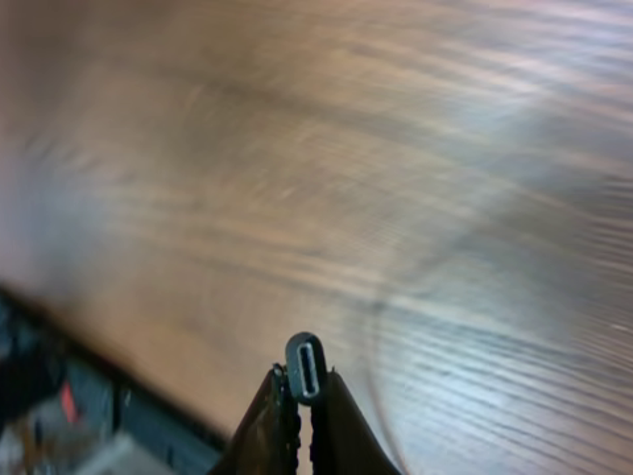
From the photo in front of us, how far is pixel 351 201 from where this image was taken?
26.7 cm

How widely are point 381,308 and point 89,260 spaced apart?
0.301 metres

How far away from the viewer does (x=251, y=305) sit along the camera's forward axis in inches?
12.97

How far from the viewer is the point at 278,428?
67 mm

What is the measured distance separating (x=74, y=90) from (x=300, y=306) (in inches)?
10.60

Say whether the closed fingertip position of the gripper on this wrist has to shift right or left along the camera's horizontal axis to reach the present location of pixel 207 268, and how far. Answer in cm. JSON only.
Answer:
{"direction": "left", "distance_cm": 8.7}

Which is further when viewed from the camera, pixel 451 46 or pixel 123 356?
pixel 123 356

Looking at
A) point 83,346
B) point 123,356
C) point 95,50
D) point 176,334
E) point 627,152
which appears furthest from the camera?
point 83,346

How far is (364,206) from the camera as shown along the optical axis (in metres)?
0.263

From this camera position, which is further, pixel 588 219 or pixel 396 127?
pixel 396 127

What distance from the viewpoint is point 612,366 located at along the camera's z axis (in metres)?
0.220

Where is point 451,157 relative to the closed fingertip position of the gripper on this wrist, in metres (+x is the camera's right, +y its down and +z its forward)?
(0.073, -0.078, 0.137)

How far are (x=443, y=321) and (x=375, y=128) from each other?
0.399 feet

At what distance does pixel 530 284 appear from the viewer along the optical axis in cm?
22.9

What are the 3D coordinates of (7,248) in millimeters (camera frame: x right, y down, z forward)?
(-357, 13, 490)

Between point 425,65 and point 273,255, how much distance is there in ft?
0.521

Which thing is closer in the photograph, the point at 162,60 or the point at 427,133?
the point at 427,133

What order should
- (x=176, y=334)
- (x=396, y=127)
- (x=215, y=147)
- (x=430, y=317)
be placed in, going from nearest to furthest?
(x=396, y=127)
(x=430, y=317)
(x=215, y=147)
(x=176, y=334)

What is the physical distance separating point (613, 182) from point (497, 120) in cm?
6.1

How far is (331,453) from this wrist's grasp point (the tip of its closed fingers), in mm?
33

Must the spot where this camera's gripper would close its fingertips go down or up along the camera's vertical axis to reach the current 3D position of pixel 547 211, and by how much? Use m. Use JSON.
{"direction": "up", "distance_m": 0.048}

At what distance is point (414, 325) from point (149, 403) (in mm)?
269

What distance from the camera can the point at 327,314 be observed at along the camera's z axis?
0.297 metres

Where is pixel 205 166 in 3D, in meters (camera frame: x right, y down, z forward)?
(-0.082, -0.052, 0.316)

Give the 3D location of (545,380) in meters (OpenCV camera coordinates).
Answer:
(0.128, 0.080, 0.239)

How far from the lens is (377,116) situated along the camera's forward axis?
0.804 ft

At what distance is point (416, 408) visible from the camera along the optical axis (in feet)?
0.930
